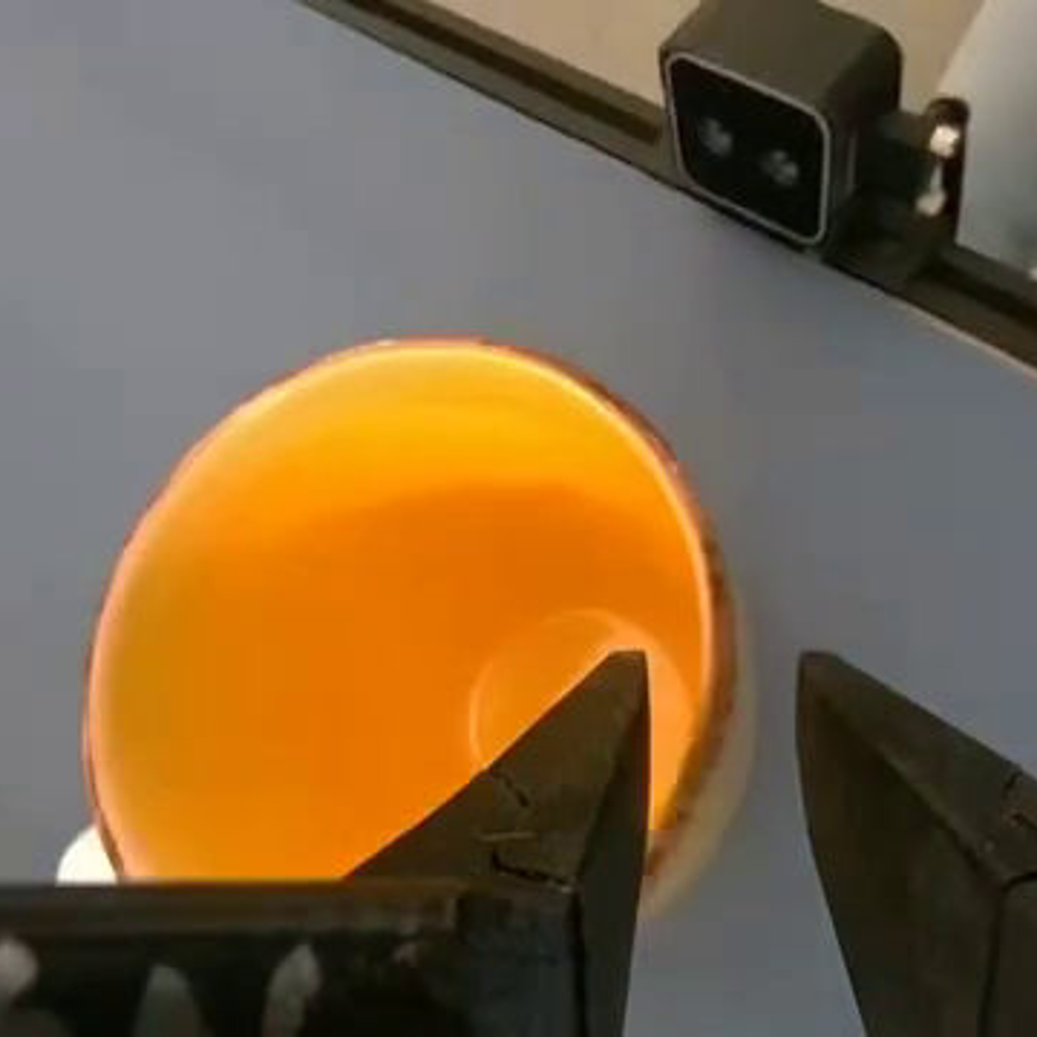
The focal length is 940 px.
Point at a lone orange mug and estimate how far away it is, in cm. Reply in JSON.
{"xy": [401, 623], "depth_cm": 17.8}
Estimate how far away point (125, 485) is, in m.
0.26
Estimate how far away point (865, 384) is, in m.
0.23
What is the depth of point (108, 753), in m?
0.12
